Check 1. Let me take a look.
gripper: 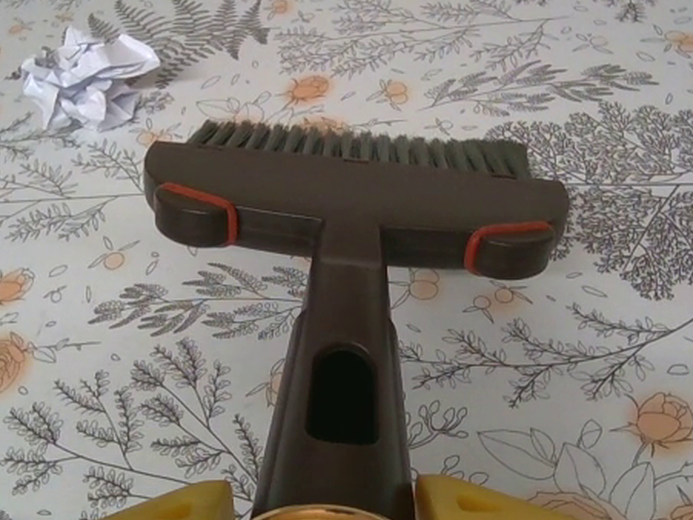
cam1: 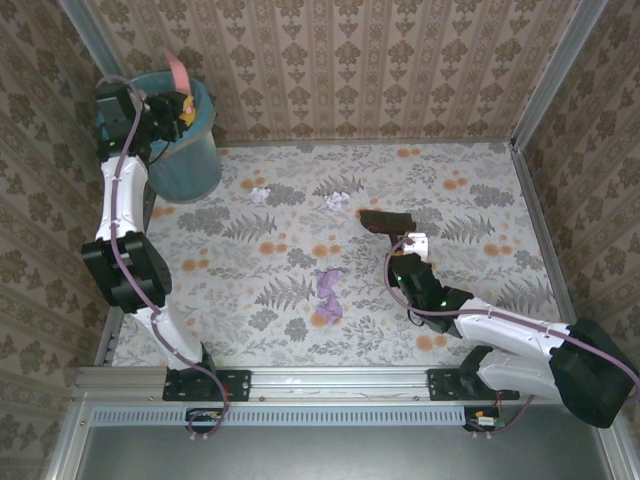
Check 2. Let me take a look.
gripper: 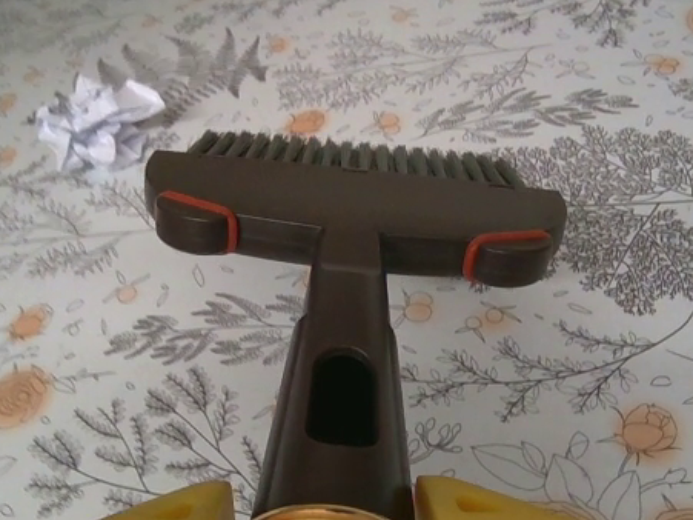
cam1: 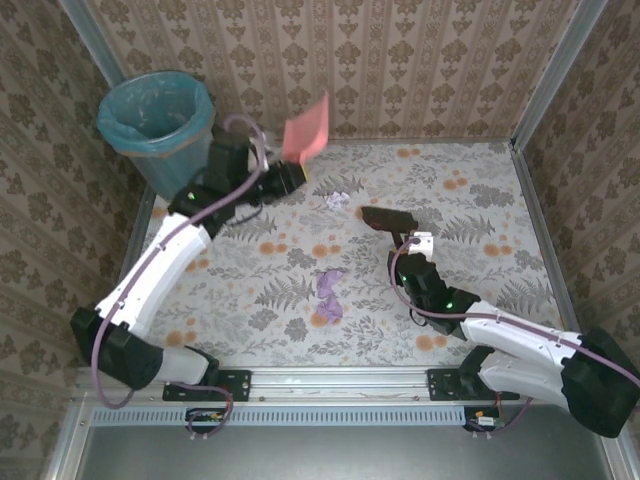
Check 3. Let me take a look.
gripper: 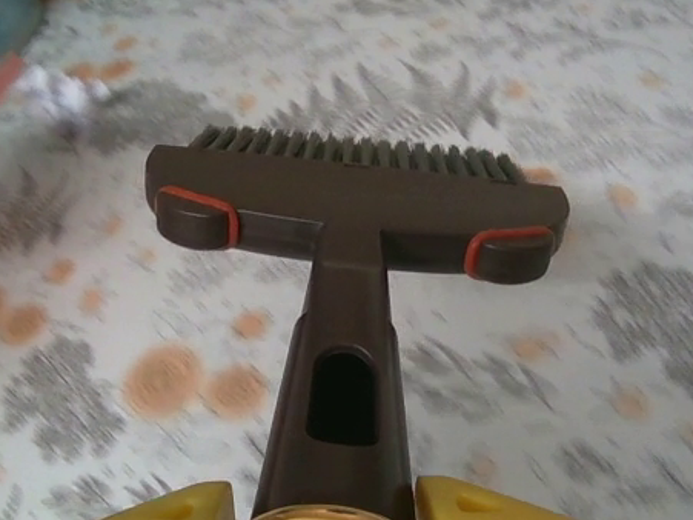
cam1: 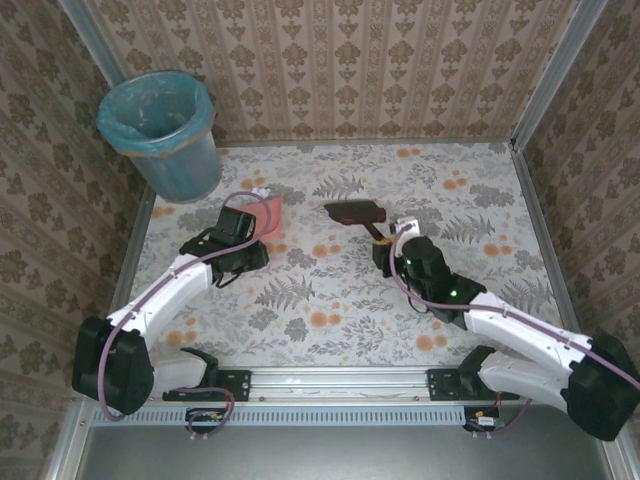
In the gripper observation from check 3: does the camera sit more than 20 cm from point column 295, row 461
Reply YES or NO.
NO
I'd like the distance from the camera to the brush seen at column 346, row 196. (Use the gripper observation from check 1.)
18.8 cm
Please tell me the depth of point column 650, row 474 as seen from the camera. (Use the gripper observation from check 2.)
20.2 cm
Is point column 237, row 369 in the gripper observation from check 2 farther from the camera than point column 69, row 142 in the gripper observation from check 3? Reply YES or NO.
NO
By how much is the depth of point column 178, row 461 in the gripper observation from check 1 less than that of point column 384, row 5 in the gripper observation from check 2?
18.8 cm
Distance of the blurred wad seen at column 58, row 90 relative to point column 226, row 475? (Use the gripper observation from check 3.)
31.6 cm
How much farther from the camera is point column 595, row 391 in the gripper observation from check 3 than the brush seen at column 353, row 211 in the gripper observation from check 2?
8.2 cm
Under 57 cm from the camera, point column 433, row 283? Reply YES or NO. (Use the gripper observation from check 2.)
YES
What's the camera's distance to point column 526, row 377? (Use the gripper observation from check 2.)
22.8 cm
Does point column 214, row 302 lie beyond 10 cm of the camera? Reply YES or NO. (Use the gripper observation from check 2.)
YES
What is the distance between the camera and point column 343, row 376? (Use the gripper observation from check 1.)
11.2 cm
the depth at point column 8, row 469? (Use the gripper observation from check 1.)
20.6 cm
